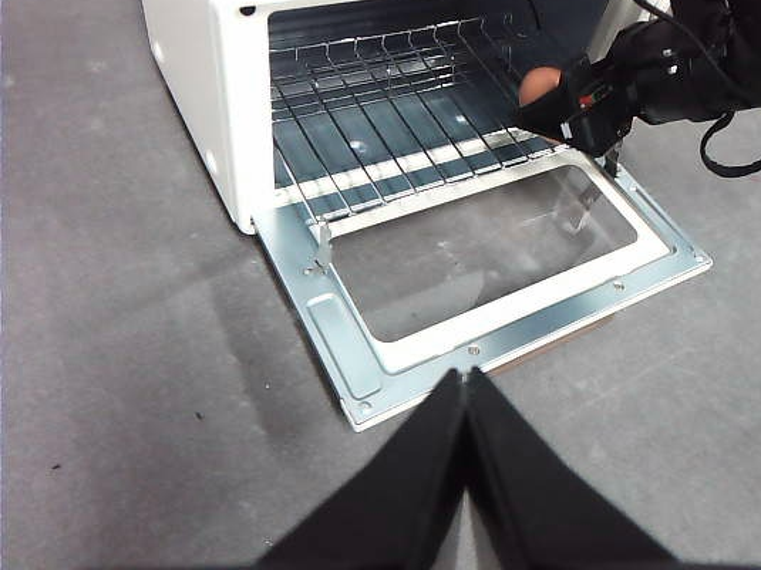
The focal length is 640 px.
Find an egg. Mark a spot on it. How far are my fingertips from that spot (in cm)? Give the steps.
Where the fingertips would meet: at (471, 384), depth ≈ 12.3 cm
Egg: at (538, 80), depth ≈ 45.9 cm
Ahead = object depth − fingertip depth = 45.9 − 12.3 = 33.6 cm
Right of the fingertips ≈ 5.0 cm
Down from the fingertips ≈ -13.6 cm
Total distance = √(ahead² + right² + down²) = √(33.6² + 5.0² + (-13.6)²) = 36.6 cm
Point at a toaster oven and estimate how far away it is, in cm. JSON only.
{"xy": [346, 40], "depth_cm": 56.0}
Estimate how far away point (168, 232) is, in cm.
45.1
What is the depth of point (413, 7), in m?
0.596
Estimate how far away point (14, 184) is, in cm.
45.0
